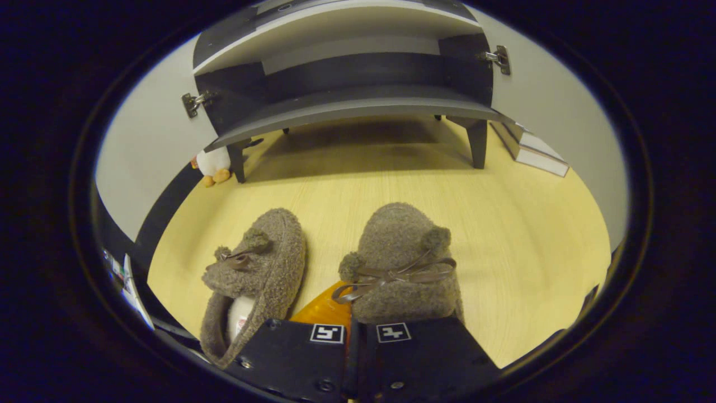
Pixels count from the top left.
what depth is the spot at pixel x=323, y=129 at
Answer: 44.8 cm
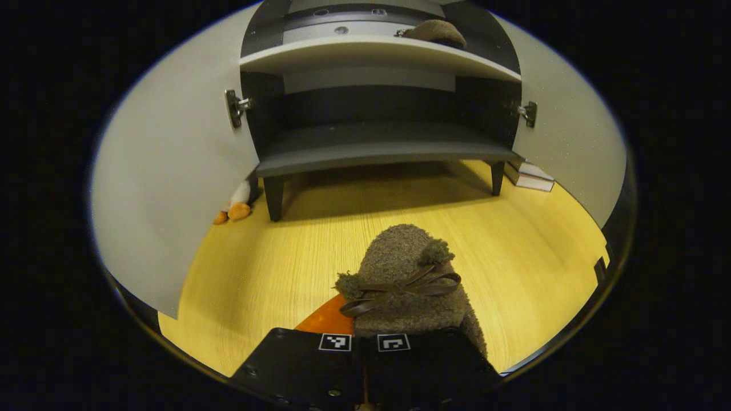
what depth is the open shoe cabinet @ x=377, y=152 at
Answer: 18.1 cm
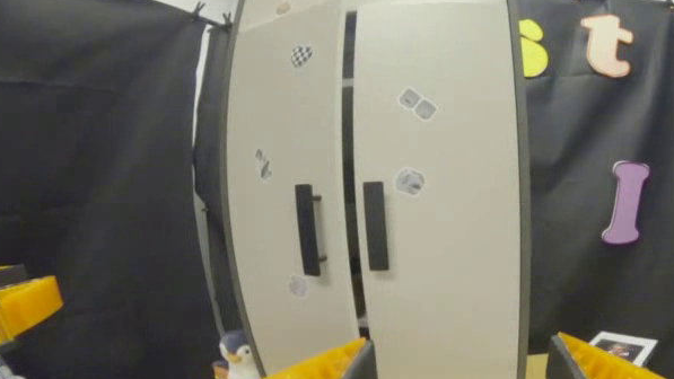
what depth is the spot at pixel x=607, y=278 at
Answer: 86.2 cm
